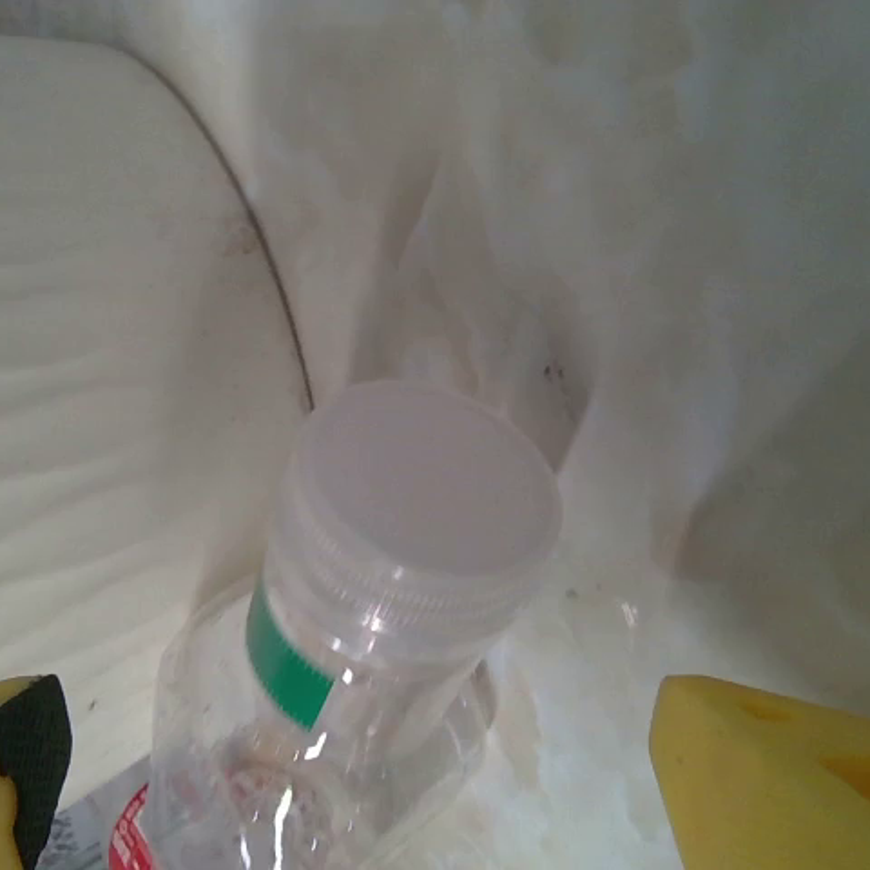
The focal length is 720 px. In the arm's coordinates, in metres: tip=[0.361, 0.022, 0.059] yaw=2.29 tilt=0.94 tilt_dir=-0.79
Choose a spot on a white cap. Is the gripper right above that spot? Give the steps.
White cap: pixel (417, 521)
Where the gripper would land: (437, 665)
Gap right in the picture ≈ -0.006 m
Gap up in the picture ≈ 0.022 m
Picture right, in the arm's axes = (cos(yaw), sin(yaw)) = (cos(2.29), sin(2.29)) = (-0.659, 0.752)
Picture up, in the arm's axes = (-sin(yaw), cos(yaw)) = (-0.752, -0.659)
Move = gap right × picture right + gap up × picture up = -0.006 × (-0.659, 0.752) + 0.022 × (-0.752, -0.659) = (-0.013, -0.019) m
New position = tip + move = (0.361, 0.022) + (-0.013, -0.019) = (0.348, 0.003) m
Distance to move = √((-0.013)² + (-0.019)²) = 0.023 m
Lined up (within 0.02 m)? 0.023 ≥ 0.02, so no
